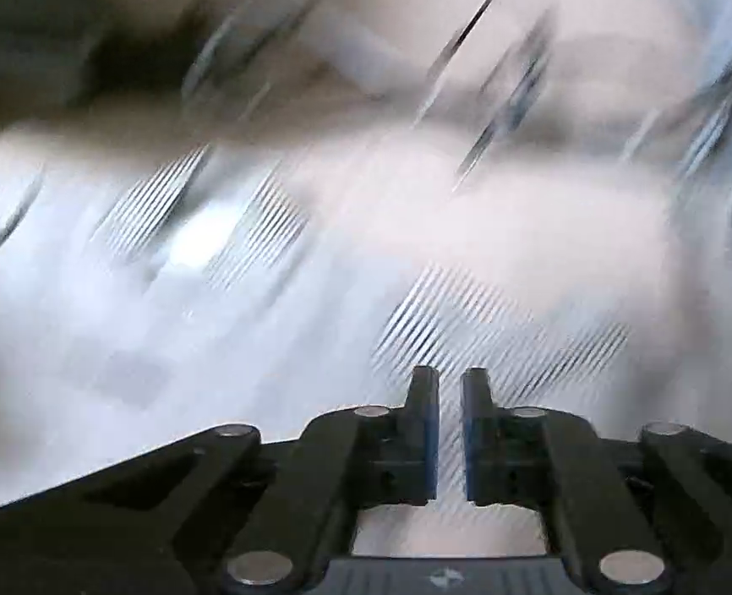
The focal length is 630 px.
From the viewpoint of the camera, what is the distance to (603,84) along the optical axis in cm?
40.8

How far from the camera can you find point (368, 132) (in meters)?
0.446

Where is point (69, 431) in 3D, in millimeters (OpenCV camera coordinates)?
(-122, 56, 237)

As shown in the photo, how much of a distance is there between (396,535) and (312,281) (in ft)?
0.460

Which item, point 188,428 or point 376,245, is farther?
point 376,245

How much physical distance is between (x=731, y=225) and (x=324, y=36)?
32.6 cm

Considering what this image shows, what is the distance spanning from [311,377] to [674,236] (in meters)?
0.265

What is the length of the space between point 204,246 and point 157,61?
21.2cm

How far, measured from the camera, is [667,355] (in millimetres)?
263

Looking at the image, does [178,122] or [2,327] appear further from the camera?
[178,122]

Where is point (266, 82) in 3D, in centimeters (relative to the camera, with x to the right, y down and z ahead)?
(-8.0, -16.4, 46.9)

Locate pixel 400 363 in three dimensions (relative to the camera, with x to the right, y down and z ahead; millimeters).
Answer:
(14, 28, 273)

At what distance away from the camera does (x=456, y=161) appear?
425 mm

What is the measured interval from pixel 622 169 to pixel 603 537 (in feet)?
1.403

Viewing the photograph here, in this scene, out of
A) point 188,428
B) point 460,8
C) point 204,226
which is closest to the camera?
point 188,428

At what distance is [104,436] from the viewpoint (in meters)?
0.239

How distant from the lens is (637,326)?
0.267m

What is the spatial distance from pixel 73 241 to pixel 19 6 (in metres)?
0.135

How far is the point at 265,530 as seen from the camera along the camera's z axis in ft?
0.222

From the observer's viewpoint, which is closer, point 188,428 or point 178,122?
point 188,428

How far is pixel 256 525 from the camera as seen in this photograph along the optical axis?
0.069 metres

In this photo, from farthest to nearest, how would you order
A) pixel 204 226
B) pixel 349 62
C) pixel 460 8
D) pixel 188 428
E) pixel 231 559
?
pixel 349 62
pixel 460 8
pixel 204 226
pixel 188 428
pixel 231 559

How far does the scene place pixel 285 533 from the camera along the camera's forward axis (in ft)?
0.219
